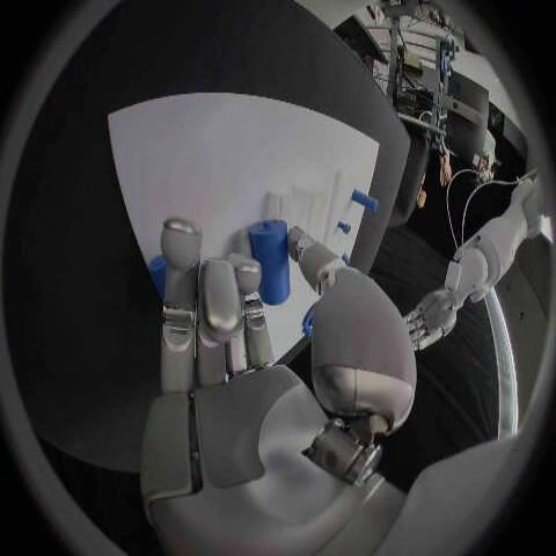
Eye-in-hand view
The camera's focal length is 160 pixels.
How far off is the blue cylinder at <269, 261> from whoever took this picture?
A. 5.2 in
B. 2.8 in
A
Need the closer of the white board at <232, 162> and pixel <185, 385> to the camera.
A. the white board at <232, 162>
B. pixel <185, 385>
B
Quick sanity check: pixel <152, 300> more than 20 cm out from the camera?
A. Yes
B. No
B
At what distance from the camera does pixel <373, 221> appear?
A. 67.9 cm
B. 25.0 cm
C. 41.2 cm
C
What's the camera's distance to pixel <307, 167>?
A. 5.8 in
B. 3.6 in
A
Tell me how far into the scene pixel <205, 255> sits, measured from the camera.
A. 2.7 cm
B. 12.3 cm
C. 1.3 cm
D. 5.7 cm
B
